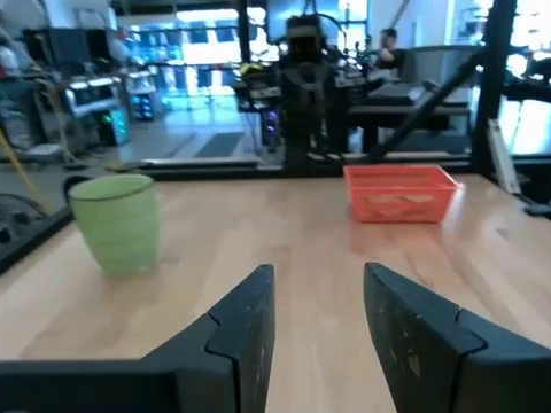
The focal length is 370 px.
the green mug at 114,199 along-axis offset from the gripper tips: 26 cm
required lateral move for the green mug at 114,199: Left
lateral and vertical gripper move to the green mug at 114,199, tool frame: 18 cm left, then 6 cm down
